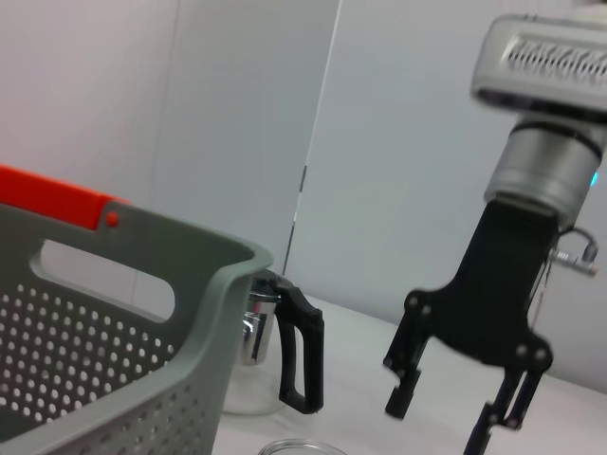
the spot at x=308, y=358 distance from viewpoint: 19.4 inches
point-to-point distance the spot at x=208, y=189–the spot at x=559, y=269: 19.2 inches
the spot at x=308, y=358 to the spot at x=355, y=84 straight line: 19.7 inches
